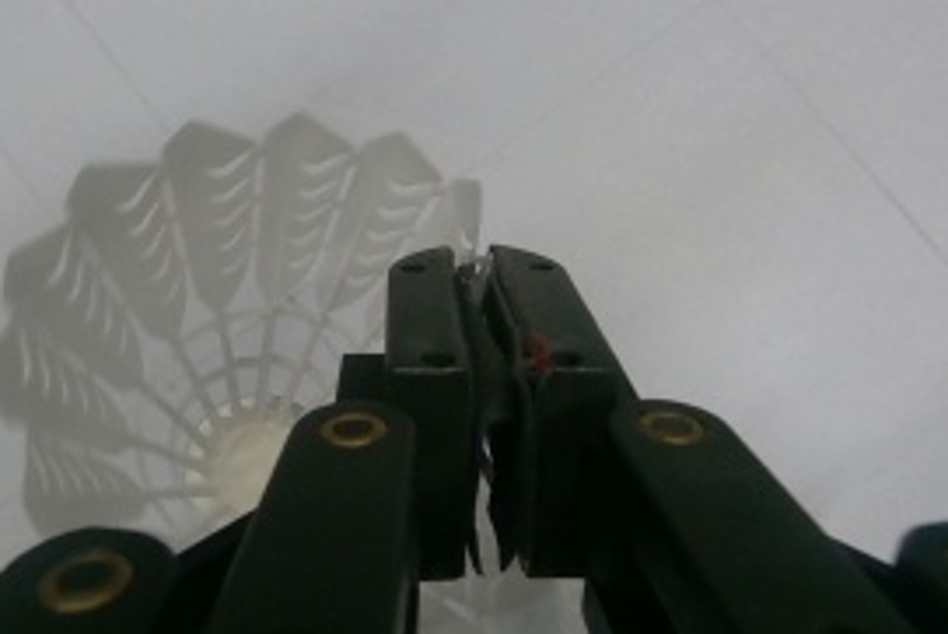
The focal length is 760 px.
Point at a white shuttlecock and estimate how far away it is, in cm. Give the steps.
Location: (197, 299)
Endpoints: (25, 501), (340, 139)
Size in pixels = sqrt((340 - 25)**2 + (501 - 139)**2) = 480 px
Real size ~ 9.9 cm
Depth = focal length * real size / size in pixels = 760 * 9.9 / 480 = 15.7 cm
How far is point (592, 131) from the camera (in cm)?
17.0
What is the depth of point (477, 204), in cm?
16.6
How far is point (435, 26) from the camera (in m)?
0.172
